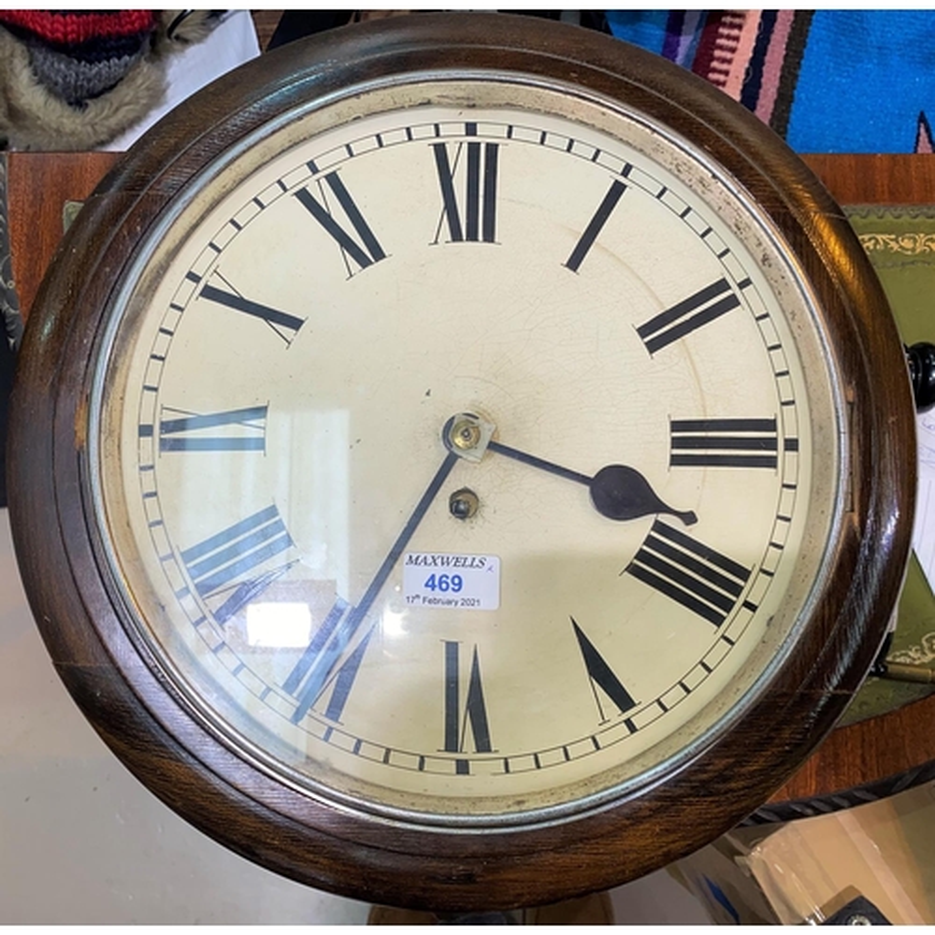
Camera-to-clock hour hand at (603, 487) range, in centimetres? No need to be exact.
The clock hour hand at (603, 487) sits about 57 cm away.
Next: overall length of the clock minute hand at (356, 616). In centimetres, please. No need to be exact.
Roughly 13 cm at its longest.
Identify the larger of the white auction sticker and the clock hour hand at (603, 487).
The clock hour hand is the bigger object.
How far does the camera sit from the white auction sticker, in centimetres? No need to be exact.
The camera is 57 cm from the white auction sticker.
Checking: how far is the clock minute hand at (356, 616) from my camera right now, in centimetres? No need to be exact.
The clock minute hand at (356, 616) sits about 57 cm away.
